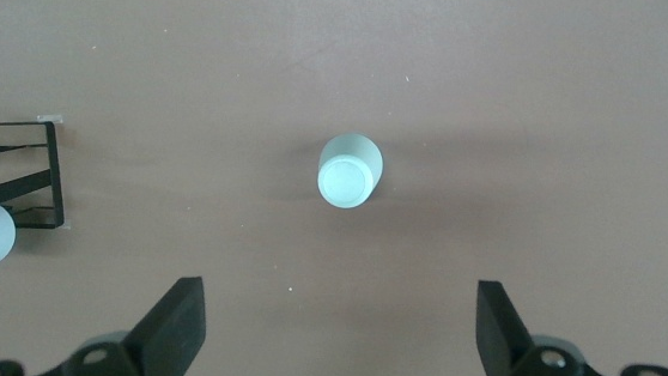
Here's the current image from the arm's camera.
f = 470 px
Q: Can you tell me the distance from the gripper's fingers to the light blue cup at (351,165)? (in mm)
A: 308
